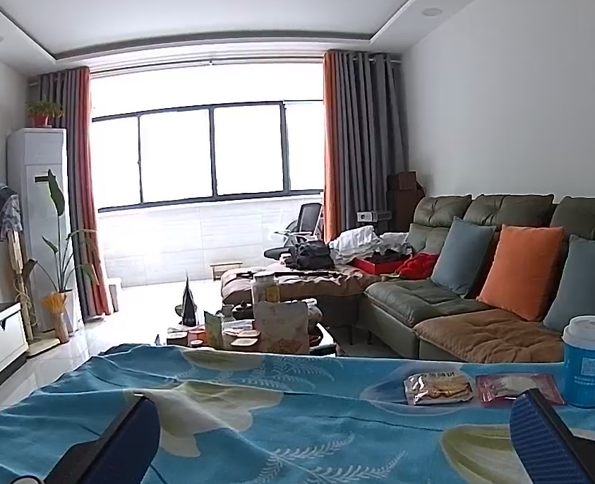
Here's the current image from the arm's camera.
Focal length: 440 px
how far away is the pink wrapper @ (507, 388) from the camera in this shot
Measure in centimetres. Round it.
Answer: 34
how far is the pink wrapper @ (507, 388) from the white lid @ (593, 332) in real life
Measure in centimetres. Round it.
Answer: 10
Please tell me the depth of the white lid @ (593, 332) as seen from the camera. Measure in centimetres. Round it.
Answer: 29
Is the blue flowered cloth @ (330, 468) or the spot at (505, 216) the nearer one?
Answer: blue flowered cloth @ (330, 468)
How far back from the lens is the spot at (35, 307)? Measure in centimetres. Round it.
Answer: 287
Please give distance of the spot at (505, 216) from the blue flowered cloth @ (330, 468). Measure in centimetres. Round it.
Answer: 202
